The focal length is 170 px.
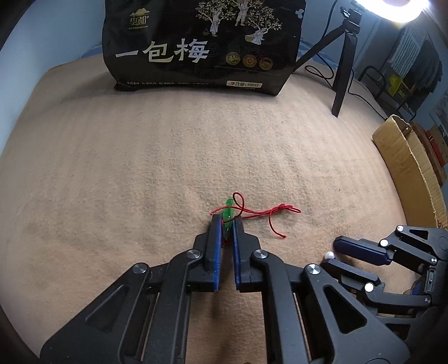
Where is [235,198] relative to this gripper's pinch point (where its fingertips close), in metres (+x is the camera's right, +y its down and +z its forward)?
(0.008, -0.018, 0.001)

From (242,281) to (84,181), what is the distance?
0.145 meters

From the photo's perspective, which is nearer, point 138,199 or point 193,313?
point 193,313

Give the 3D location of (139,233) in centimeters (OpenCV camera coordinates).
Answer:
(-6.0, 4.0, 10.6)

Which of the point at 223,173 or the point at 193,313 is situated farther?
the point at 223,173

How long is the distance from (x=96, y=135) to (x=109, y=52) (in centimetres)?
10.4

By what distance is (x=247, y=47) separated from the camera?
0.157 meters

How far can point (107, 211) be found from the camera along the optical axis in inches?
4.23

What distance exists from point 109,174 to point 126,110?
8.3 centimetres

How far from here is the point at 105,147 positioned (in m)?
0.134

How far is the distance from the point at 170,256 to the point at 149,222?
0.029m

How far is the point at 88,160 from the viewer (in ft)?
0.406

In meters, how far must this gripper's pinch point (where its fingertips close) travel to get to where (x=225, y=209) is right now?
0.012

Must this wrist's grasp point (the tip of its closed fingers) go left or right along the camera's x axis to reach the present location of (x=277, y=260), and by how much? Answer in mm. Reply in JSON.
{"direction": "right", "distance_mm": 26}

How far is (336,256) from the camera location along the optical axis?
0.116 metres

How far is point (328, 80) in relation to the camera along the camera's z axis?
1.042 ft

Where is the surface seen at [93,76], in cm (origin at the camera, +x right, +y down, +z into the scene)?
(-22.3, -17.0, 19.1)

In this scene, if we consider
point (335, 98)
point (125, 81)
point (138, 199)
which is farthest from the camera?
point (335, 98)

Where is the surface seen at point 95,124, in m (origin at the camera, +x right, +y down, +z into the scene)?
(-0.142, -0.058, 0.145)

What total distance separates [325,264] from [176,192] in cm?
13.3

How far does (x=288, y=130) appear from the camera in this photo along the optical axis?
18.3 cm

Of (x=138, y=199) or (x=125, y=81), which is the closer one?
(x=138, y=199)

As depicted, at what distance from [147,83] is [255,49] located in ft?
0.457

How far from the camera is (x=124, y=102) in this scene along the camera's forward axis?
0.547 ft

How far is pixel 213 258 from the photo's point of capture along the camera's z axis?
0.252ft

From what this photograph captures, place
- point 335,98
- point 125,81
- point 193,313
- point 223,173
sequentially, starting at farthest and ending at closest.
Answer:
point 335,98
point 125,81
point 223,173
point 193,313

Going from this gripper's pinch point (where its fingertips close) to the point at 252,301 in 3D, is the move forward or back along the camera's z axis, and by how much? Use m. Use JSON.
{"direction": "back", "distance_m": 0.036}
